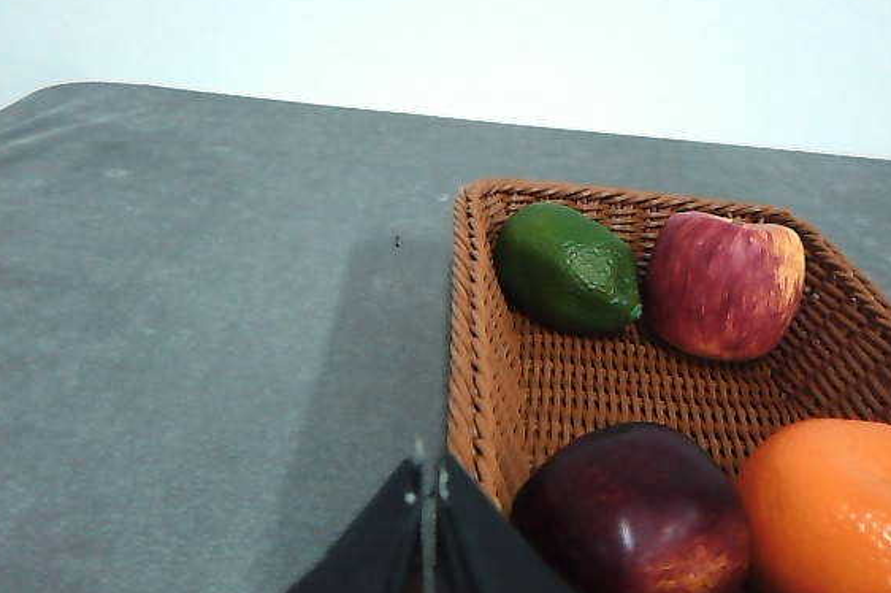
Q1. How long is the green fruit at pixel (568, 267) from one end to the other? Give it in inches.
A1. 3.3 in

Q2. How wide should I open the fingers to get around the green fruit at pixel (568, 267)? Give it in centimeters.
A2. 5.9 cm

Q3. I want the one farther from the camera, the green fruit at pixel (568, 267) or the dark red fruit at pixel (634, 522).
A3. the green fruit

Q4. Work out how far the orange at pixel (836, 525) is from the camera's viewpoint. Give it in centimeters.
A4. 20.6 cm

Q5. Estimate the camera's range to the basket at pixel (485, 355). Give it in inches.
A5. 10.1 in

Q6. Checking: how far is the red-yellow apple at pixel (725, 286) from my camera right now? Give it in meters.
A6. 0.328 m

